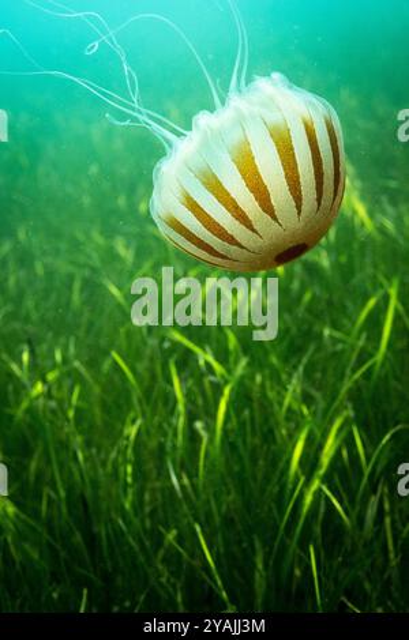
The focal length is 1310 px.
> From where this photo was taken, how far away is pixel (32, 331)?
Around 54.5 inches
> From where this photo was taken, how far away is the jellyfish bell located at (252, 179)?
Around 37.0 inches
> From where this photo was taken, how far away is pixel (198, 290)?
Around 50.0 inches
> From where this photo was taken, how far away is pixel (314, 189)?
Around 36.9 inches
